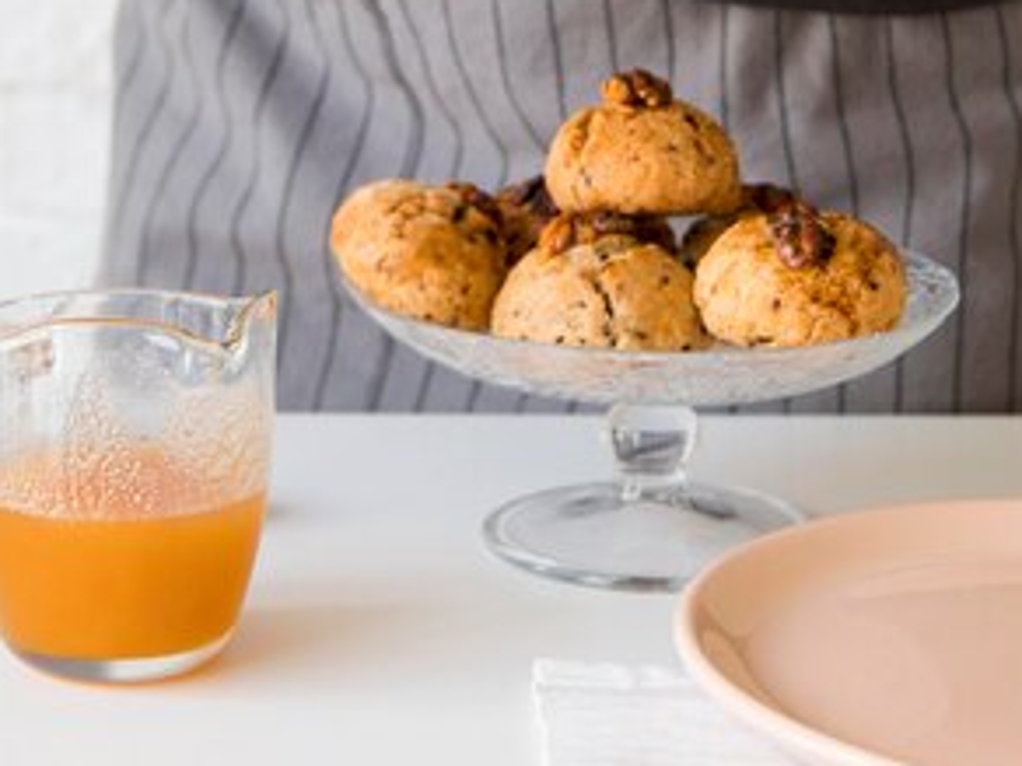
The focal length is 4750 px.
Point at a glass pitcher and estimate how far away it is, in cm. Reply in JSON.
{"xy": [117, 473], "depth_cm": 150.3}
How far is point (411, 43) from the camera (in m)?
1.97
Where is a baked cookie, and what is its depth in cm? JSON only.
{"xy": [799, 278], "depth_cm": 151.2}
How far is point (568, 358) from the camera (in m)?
1.51
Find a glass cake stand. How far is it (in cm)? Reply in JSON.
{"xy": [652, 435], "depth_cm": 163.4}
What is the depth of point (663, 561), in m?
1.59
